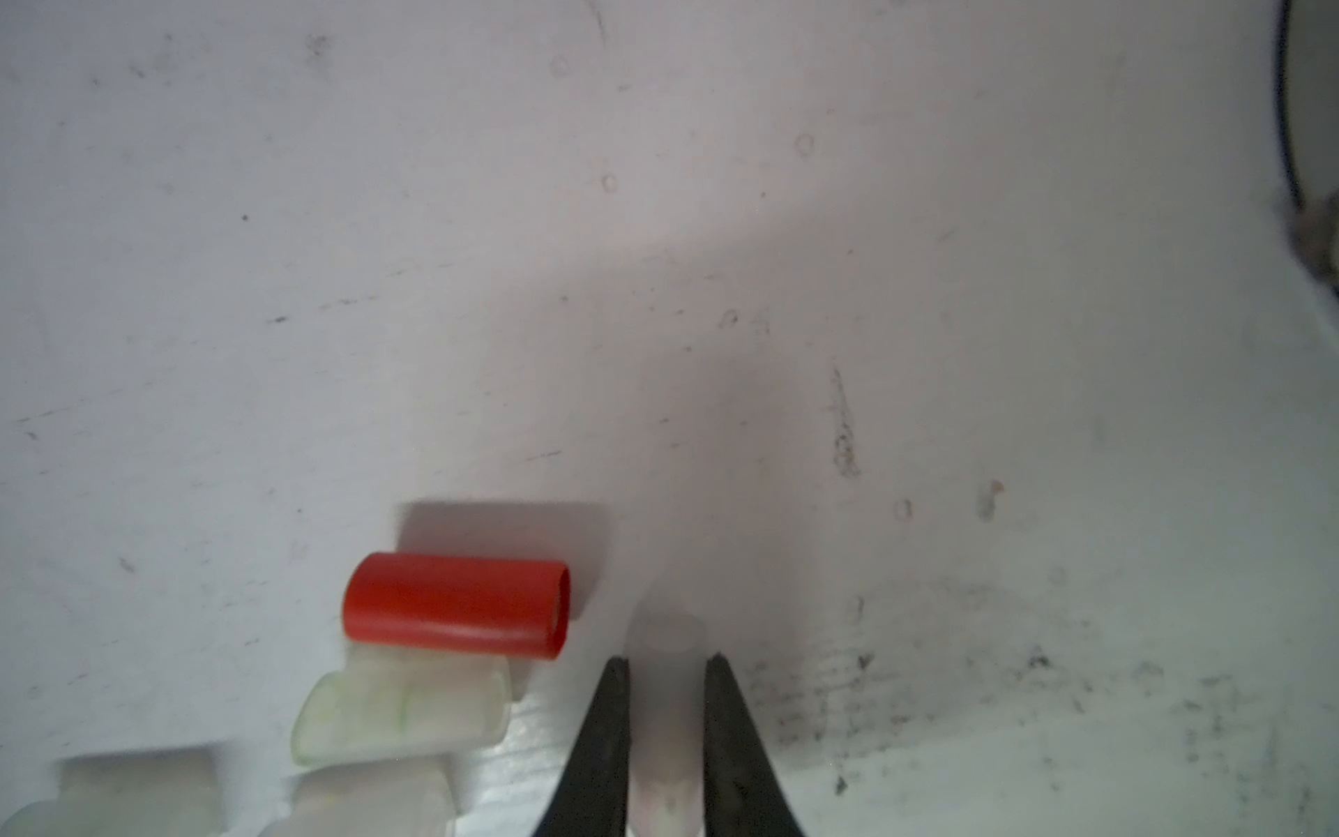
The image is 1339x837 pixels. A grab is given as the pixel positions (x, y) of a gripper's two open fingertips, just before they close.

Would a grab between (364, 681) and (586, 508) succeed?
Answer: No

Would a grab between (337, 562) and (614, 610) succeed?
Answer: Yes

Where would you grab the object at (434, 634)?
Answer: [[465, 691], [484, 493]]

